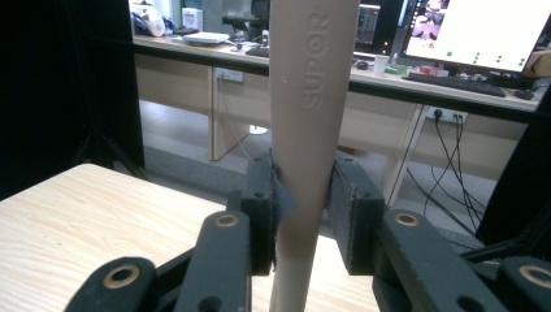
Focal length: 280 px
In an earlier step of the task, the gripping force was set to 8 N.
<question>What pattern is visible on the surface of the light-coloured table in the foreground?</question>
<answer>A wood-grain pattern</answer>
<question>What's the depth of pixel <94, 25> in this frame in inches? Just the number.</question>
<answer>45.5</answer>
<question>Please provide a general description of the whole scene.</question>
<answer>A dark gripper is in the foreground with a long beige-grey object bearing the raised lettering "SUPOR", above a light-coloured table. Behind it is a long desk holding monitors, a keyboard and assorted small items. Dark cables hang beneath the right side of the desk.</answer>
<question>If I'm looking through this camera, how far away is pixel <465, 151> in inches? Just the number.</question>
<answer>49.6</answer>
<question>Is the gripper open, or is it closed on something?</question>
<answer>The gripper is closed on a beige-grey, handle-like object.</answer>
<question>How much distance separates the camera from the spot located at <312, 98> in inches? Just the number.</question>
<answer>3.2</answer>
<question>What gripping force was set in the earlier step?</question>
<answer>8 N</answer>
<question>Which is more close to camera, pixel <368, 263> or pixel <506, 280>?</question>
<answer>pixel <506, 280></answer>
